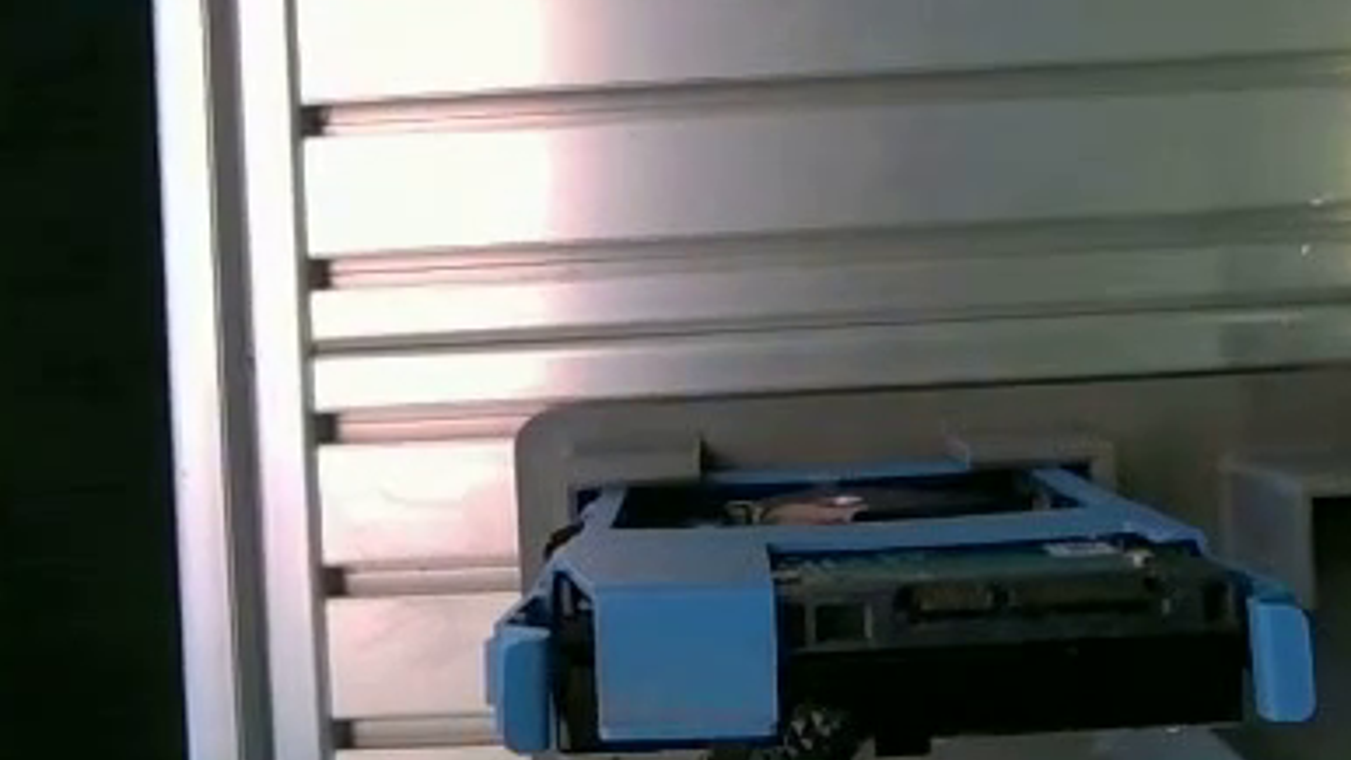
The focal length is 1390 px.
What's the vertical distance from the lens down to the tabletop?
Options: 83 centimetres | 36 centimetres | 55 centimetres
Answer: 36 centimetres
